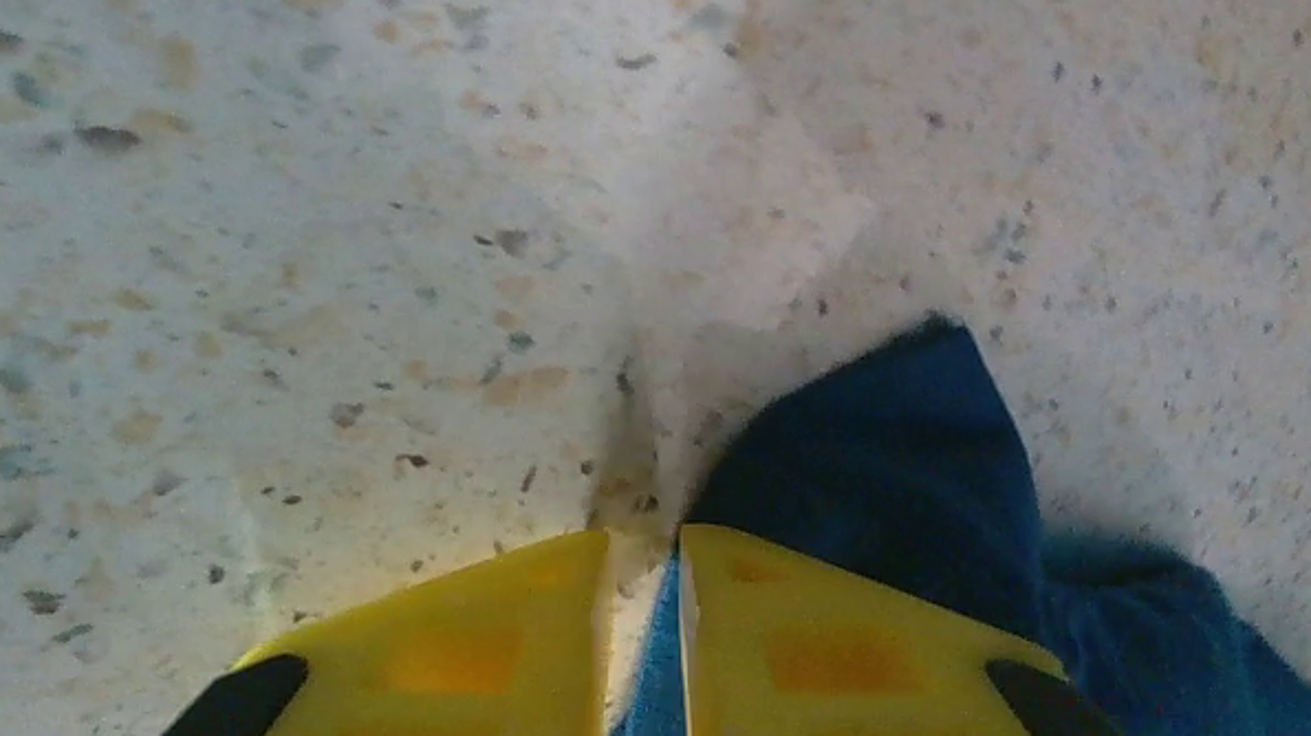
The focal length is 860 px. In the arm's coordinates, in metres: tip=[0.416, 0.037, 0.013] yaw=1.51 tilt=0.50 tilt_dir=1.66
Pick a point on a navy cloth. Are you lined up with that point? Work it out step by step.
Navy cloth: at (886, 472)
Going straight down, the gripper lands at: (640, 558)
Offset right in the picture ≈ 0.028 m
Offset up in the picture ≈ 0.007 m
Picture right, in the arm's axes = (cos(yaw), sin(yaw)) = (cos(1.51), sin(1.51)) = (0.061, 0.998)
Picture up, in the arm's axes = (-sin(yaw), cos(yaw)) = (-0.998, 0.061)
Move = offset right × picture right + offset up × picture up = 0.028 × (0.061, 0.998) + 0.007 × (-0.998, 0.061) = (-0.005, 0.028) m
New position = tip + move = (0.416, 0.037) + (-0.005, 0.028) = (0.411, 0.065) m
Distance to move = √((-0.005)² + 0.028²) = 0.028 m
Lined up (within 0.02 m)? 0.028 ≥ 0.02, so no
